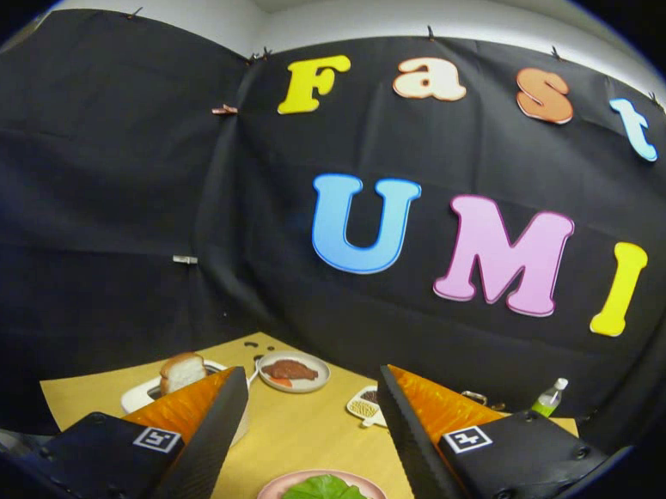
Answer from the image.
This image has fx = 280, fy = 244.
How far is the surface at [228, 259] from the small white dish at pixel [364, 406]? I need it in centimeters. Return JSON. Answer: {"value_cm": 74.9}
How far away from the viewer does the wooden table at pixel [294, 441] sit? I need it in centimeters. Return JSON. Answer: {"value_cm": 41.3}
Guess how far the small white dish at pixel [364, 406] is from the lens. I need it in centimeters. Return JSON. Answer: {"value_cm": 54.9}
